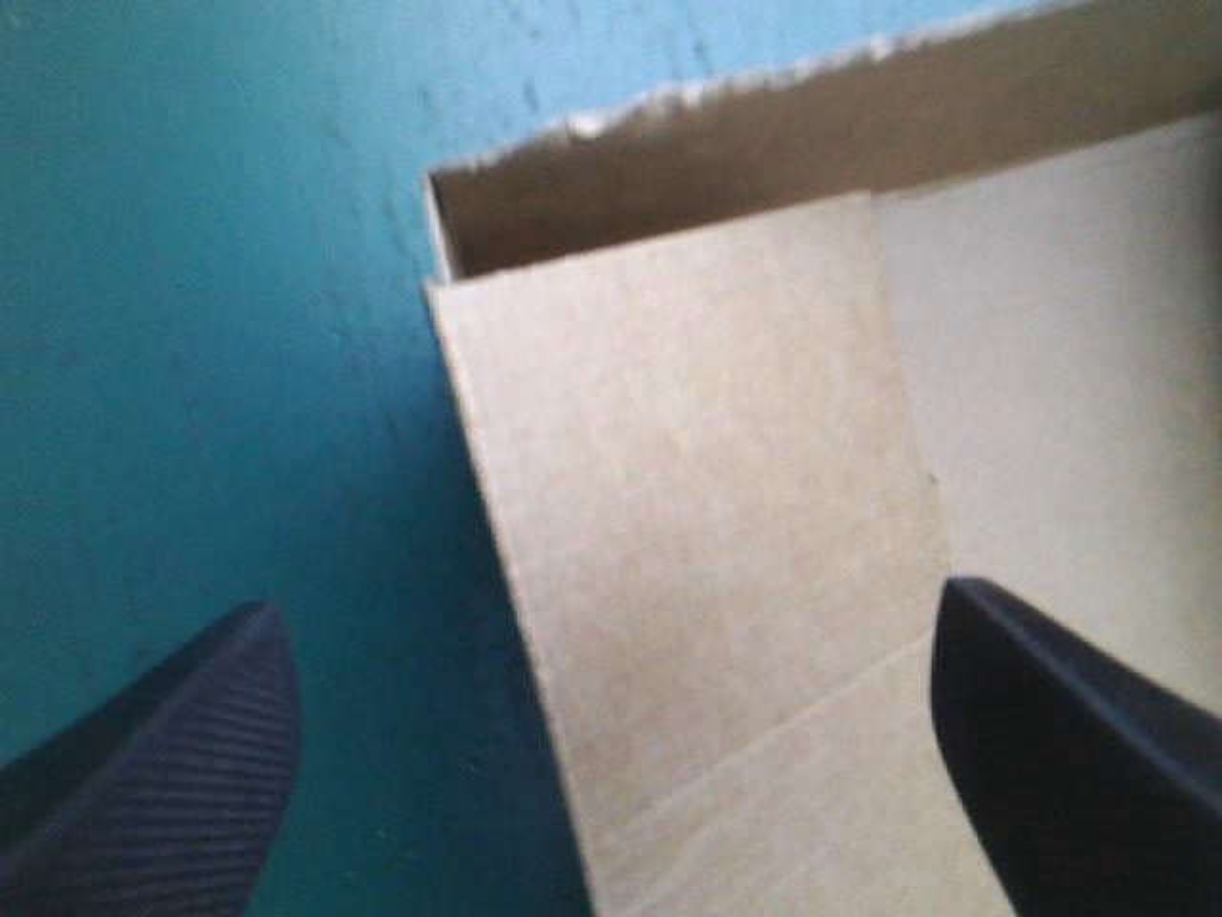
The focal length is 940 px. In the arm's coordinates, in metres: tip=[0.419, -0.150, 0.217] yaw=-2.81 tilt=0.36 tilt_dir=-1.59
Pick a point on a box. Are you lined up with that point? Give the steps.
Box: pixel (812, 339)
Going straight down, the gripper lands at: (598, 623)
Error right in the image ≈ 0.043 m
Error up in the image ≈ 0.042 m
Image right, in the arm's axes = (cos(yaw), sin(yaw)) = (cos(-2.81), sin(-2.81)) = (-0.946, -0.326)
Image up, in the arm's axes = (-sin(yaw), cos(yaw)) = (0.326, -0.946)
Move = error right × image right + error up × image up = 0.043 × (-0.946, -0.326) + 0.042 × (0.326, -0.946) = (-0.027, -0.054) m
Target = tip + move = (0.419, -0.150) + (-0.027, -0.054) = (0.392, -0.204) m
Length of the move = √((-0.027)² + (-0.054)²) = 0.060 m
Lined up (within 0.02 m)? 0.060 ≥ 0.02, so no
